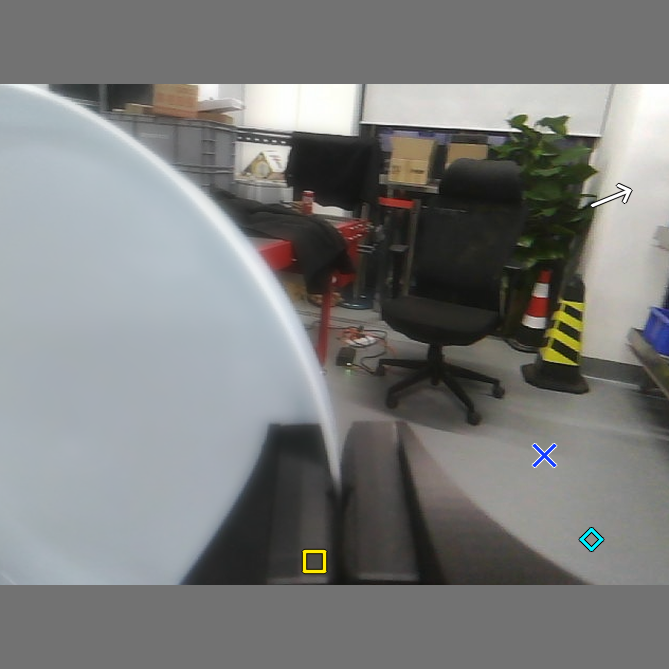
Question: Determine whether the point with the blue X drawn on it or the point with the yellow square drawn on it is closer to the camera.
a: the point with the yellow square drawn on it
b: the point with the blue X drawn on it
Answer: a: the point with the yellow square drawn on it

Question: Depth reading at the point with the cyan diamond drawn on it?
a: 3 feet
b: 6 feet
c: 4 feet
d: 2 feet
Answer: b: 6 feet

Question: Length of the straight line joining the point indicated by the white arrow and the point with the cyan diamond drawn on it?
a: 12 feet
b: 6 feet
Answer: b: 6 feet

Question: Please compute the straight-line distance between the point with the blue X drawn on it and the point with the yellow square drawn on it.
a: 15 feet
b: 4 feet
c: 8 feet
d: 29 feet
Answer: c: 8 feet

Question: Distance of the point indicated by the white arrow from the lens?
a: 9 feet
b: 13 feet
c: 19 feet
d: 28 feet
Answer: a: 9 feet

